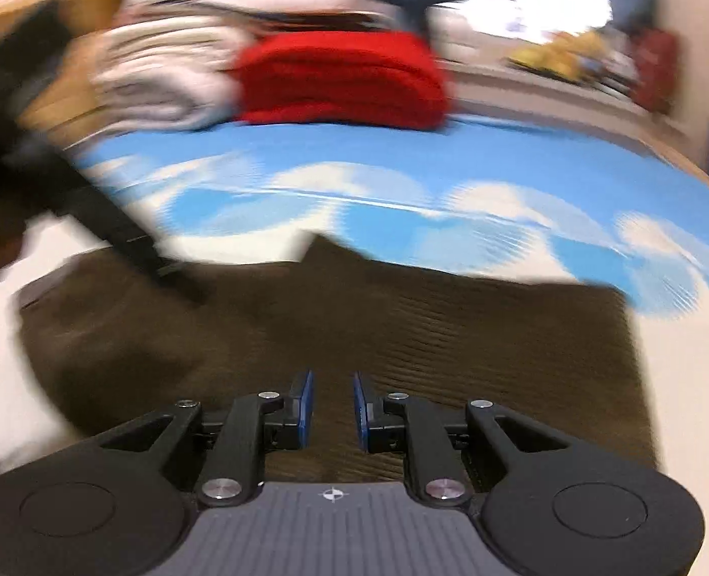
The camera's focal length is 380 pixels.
[request] distance from the folded red blanket at (338,82) to pixel (583,318)? [centimeters]
[reply] About 81.7 cm
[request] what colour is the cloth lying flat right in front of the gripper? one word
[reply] Brown
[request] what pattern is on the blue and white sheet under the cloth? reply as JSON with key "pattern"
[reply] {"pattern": "circles"}
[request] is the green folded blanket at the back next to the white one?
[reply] The folded blanket next to the white one is red, not green.
[request] How far from the camera would you say the spot at (440,335) is? [centimeters]
[reply] About 27.3 cm
